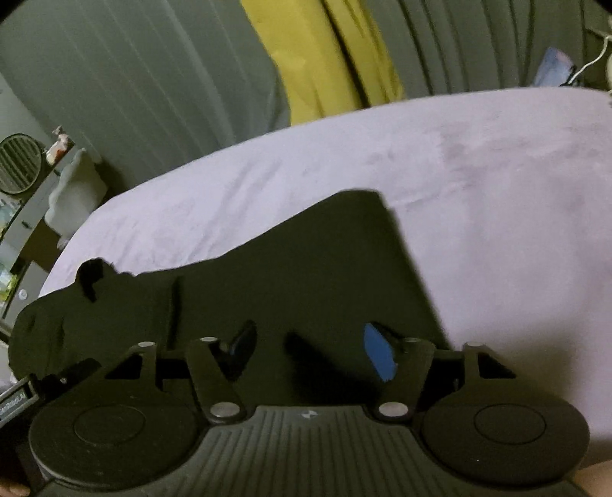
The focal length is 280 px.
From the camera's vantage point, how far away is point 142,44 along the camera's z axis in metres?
0.743

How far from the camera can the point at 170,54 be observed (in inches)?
30.95

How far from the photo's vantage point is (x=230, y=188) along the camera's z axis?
0.391 m

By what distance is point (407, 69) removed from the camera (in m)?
0.771

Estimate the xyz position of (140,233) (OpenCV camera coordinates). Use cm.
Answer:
(-30.0, -4.8, 43.4)

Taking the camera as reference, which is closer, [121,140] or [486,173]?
[486,173]

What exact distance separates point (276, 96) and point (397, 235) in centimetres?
89.9

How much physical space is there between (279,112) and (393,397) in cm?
106.0

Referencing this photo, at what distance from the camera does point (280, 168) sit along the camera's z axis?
0.369m

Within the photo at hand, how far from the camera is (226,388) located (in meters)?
0.065

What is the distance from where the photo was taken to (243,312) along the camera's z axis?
0.200 meters

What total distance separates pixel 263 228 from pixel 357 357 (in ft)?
0.612

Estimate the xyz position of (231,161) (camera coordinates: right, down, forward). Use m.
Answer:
(-0.140, -0.172, 0.462)

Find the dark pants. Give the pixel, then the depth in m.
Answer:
(267, 275), 0.212 m

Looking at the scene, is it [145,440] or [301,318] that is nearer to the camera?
[145,440]

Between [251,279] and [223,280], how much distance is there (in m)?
0.029

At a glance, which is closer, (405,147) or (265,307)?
(265,307)

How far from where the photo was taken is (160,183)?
565 millimetres
